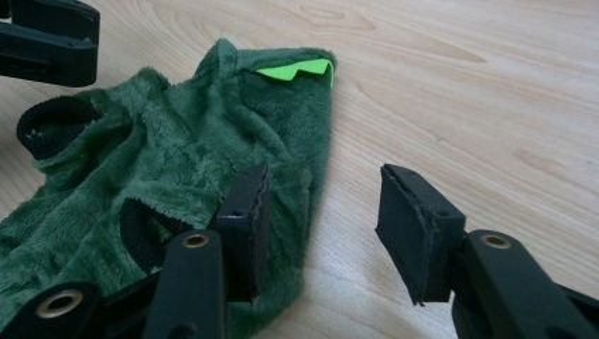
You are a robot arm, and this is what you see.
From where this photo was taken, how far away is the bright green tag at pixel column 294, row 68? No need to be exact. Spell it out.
seventeen centimetres

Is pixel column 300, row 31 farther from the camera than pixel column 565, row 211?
yes

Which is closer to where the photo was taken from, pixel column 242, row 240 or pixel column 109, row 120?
pixel column 242, row 240

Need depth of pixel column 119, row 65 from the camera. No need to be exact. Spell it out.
twenty-three centimetres

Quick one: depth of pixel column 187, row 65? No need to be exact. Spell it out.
twenty-two centimetres

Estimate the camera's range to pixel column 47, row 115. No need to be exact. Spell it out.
sixteen centimetres

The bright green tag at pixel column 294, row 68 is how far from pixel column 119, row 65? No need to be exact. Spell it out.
fifteen centimetres

